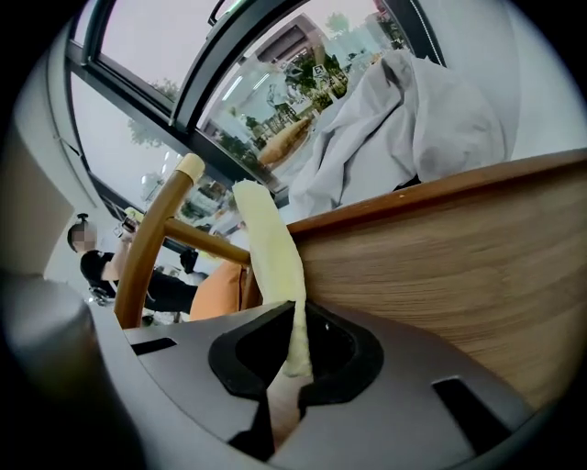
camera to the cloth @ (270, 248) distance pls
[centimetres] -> 12.5 centimetres.
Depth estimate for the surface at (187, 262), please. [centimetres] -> 172.3 centimetres.
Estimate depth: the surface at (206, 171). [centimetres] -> 54.7 centimetres.
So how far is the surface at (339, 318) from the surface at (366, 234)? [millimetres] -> 62 millimetres.
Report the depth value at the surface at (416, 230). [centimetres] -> 7.6 centimetres.
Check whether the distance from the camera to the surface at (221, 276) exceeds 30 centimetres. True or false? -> True.
